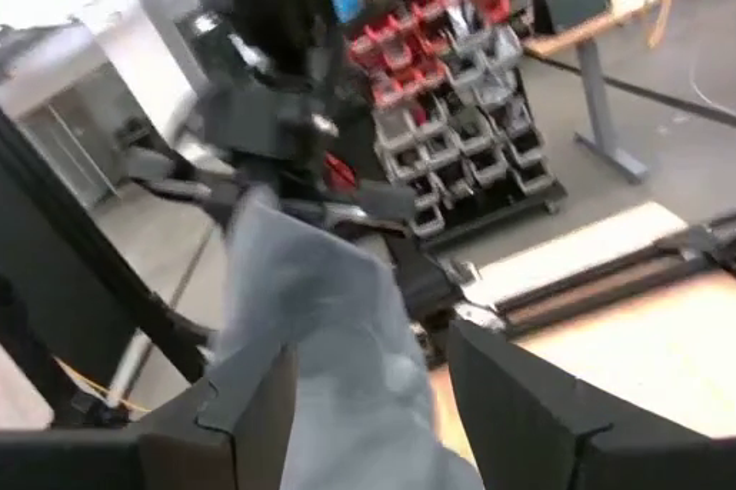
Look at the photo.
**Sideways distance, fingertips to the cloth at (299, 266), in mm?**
Just about 22mm left.

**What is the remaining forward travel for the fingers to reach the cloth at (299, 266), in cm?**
Roughly 9.6cm ahead of the tips.

